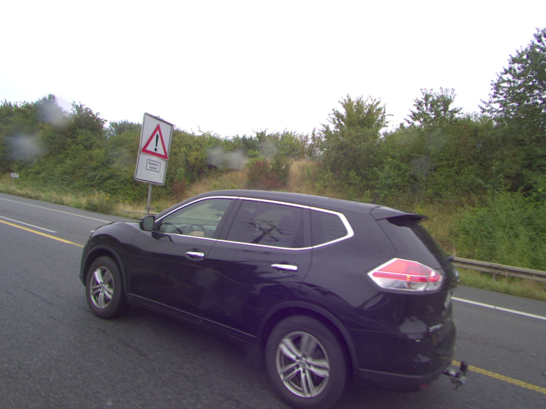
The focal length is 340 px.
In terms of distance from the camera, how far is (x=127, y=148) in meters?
32.9

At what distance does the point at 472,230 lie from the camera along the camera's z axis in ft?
46.3

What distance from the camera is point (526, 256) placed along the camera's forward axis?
11.1 m

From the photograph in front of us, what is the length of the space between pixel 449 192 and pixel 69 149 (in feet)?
126

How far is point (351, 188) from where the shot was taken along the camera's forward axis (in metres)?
20.8

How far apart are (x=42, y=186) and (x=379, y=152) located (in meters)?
30.9

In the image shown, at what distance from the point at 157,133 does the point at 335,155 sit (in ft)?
42.4

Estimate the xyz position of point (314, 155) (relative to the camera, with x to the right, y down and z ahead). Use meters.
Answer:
(3.99, -4.52, 32.06)

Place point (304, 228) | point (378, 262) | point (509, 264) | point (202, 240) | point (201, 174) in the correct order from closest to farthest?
point (378, 262) → point (202, 240) → point (304, 228) → point (509, 264) → point (201, 174)

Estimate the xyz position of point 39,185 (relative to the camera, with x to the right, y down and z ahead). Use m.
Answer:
(-21.29, -1.62, 32.12)

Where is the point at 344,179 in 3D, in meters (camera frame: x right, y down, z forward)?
(4.62, -1.58, 21.59)

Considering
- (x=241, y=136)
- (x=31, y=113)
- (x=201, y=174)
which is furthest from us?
(x=31, y=113)

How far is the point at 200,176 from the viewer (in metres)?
29.2

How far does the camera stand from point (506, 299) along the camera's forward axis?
8421mm

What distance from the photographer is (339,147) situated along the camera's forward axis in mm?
21471

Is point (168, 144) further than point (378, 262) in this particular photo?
Yes

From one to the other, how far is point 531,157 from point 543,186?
114 inches

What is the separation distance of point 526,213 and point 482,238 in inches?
75.1

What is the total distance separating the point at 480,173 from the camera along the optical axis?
1860 cm

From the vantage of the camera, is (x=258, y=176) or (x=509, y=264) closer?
(x=509, y=264)

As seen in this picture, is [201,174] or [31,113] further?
[31,113]

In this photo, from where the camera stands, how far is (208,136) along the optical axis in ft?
106

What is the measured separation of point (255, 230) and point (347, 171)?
19.7m
